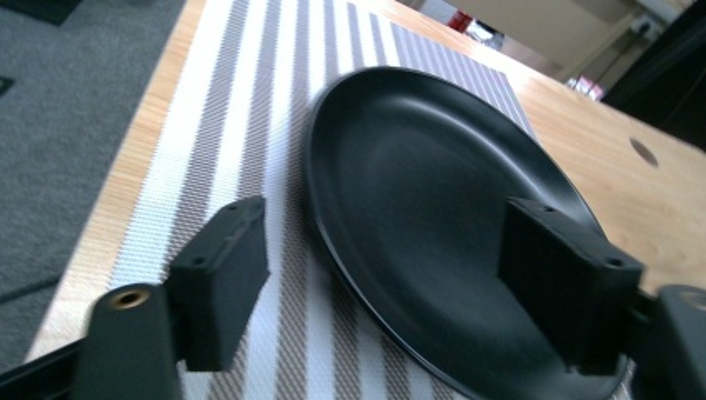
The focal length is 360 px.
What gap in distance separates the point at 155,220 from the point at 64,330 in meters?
0.046

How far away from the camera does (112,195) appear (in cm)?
13.9

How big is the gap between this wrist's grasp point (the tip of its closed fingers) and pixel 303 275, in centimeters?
5.8

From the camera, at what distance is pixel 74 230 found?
75.0cm

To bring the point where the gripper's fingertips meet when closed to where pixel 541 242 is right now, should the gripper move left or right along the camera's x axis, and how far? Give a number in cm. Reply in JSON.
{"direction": "right", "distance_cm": 3.6}

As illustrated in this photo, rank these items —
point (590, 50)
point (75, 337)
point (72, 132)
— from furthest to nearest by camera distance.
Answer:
point (590, 50), point (72, 132), point (75, 337)

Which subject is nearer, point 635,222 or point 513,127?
point 513,127

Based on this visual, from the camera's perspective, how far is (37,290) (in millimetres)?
671

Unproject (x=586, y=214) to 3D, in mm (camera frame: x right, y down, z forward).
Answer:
(158, 9, 242)

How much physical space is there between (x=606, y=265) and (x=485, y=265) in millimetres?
140

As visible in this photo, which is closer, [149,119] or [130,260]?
[130,260]

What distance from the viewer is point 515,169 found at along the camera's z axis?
0.261 metres

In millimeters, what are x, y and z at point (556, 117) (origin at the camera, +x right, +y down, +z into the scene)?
(226, -92, 398)

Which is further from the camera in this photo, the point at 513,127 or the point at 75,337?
the point at 513,127

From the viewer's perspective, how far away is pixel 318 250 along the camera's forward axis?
0.166 metres

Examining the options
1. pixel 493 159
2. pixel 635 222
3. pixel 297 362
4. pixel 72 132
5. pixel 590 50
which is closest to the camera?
pixel 297 362

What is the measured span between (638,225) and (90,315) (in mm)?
419

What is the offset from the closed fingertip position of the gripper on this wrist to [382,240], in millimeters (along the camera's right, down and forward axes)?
(5, 13, 68)

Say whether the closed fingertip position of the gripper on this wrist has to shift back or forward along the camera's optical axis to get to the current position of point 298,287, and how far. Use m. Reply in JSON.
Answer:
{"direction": "forward", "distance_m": 0.038}

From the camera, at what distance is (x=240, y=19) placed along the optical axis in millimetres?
235

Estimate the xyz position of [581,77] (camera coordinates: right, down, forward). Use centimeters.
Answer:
(121.4, -65.2, 190.4)

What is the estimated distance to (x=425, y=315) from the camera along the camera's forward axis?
16.6 centimetres

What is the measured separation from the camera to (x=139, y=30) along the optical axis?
44.82 inches

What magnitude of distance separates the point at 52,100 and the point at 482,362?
1125 mm

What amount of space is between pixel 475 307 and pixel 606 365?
0.371 feet

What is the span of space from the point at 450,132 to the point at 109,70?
111.2cm

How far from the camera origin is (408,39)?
335 millimetres
